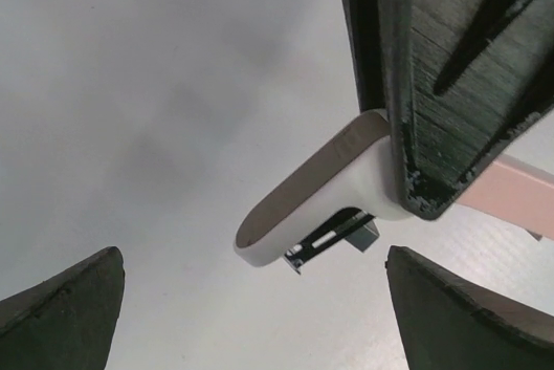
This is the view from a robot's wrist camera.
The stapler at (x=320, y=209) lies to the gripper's right.
